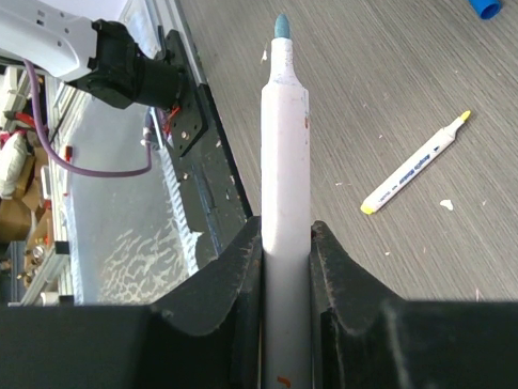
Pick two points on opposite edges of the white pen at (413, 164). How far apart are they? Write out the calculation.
Physical size ≈ 11.3 cm
Edge pixels: (363, 212), (470, 112)
Size in the image = √((470 - 363)² + (212 - 112)²) = 146 px
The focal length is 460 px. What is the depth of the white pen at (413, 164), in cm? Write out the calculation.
Depth = focal length × physical size / size in the image = 460 × 11.3 / 146 = 35.6 cm
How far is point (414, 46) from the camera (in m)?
0.367
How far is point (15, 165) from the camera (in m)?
3.213
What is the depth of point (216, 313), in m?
0.076
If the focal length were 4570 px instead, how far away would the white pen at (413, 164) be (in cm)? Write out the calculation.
Depth = focal length × physical size / size in the image = 4570 × 11.3 / 146 = 353.7 cm
